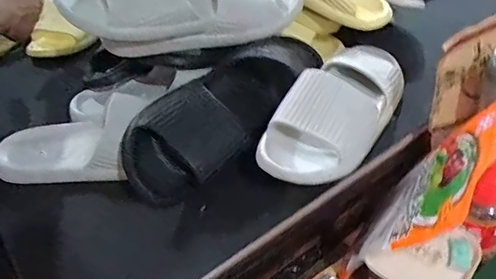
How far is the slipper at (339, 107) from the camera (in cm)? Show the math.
Edge pixels: (376, 48), (289, 183)
Actual size parallel to the image plane: about 20.8 cm
Apparent size = sqrt((376 - 289)^2 + (183 - 48)^2) = 161 px
Focal length: about 450 px
Distance from the camera = focal length * actual size / apparent size = 450 * 20.8 / 161 = 58.1 cm
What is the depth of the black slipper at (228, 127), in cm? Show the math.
Edge pixels: (129, 184), (307, 45)
Actual size parallel to the image plane: about 29.7 cm
Apparent size = sqrt((307 - 129)^2 + (184 - 45)^2) = 226 px
Distance from the camera = focal length * actual size / apparent size = 450 * 29.7 / 226 = 59.1 cm
